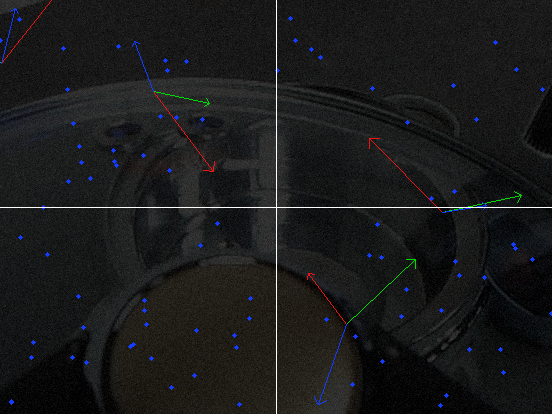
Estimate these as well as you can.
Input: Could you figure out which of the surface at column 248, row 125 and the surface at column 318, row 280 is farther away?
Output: surface at column 248, row 125
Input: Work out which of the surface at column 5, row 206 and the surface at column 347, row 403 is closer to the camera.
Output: surface at column 347, row 403
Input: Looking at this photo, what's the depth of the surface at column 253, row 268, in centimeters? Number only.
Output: 11.6
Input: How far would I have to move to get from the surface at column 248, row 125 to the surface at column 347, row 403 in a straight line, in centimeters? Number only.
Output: 11.6
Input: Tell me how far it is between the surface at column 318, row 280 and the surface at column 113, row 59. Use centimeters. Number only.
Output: 72.7
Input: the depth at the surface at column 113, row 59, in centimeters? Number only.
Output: 80.1
